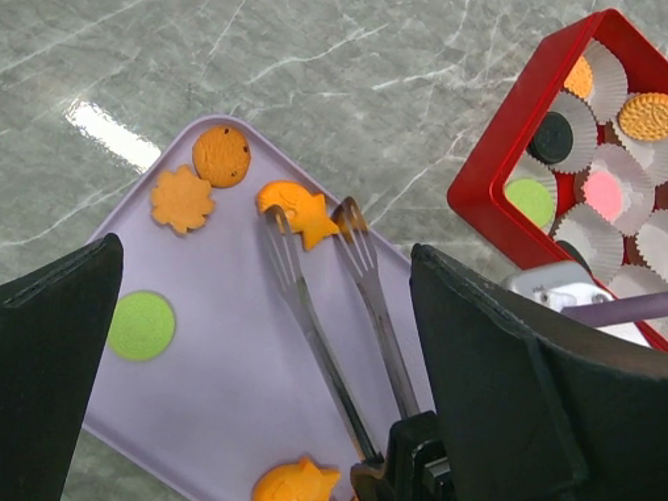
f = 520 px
If a level laser beam moves downward across the image from its top, which of the green cookie near 142,332 or the pink cookie near 604,195 does it cross first?
Answer:
The pink cookie
If you cropped inward from the right edge of this photo, which would be cut off first, the green cookie near 142,332 or the pink cookie near 604,195?
Answer:
The pink cookie
If the green cookie near 142,332 and the pink cookie near 604,195 were swept leftward together in the camera's view, which of the pink cookie near 604,195 or the green cookie near 142,332 would be at the back, liable to be bumped from behind?
Answer:
The pink cookie
